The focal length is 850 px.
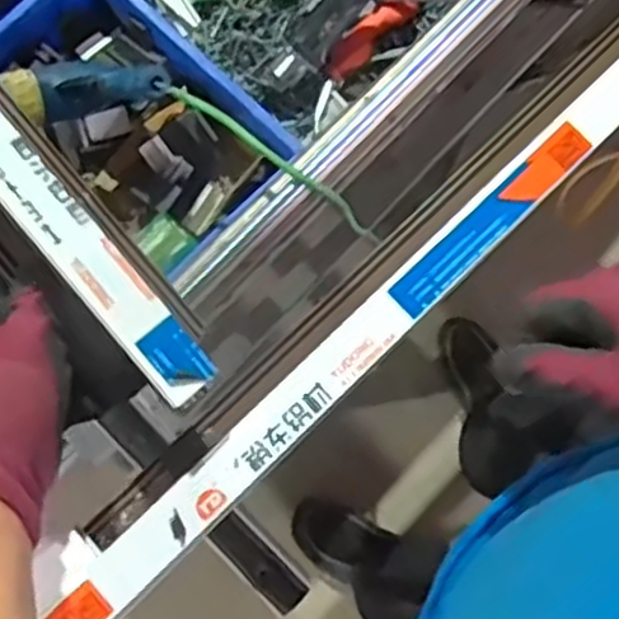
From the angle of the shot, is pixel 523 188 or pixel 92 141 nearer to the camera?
pixel 523 188

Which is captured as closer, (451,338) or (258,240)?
(258,240)

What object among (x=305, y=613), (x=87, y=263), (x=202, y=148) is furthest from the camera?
(x=305, y=613)

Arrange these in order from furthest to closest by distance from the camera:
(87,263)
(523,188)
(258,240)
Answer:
(258,240)
(523,188)
(87,263)

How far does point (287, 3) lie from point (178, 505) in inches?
28.77

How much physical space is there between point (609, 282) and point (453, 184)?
18.2 cm

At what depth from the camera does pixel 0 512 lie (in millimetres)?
388

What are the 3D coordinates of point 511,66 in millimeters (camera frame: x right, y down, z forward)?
(430, -517, 1797)

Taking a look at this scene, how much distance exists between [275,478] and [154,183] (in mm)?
673

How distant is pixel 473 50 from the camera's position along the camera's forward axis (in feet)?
2.844

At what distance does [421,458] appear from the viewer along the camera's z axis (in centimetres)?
149.1

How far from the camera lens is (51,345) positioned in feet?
1.440

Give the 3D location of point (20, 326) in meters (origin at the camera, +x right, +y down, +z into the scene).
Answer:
(-0.151, 0.009, 0.440)

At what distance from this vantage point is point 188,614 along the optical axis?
1386mm

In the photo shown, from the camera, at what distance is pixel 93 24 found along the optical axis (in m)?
0.960

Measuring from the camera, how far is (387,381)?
148.6 cm

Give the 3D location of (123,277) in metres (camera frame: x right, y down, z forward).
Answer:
(-0.098, -0.017, 0.442)

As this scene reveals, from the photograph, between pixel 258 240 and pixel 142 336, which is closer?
pixel 142 336

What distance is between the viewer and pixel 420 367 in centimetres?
147.6

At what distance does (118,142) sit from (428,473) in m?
0.813

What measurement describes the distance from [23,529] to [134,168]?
0.579 metres

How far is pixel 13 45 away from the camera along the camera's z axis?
36.62 inches

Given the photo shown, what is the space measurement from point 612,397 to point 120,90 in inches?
22.72
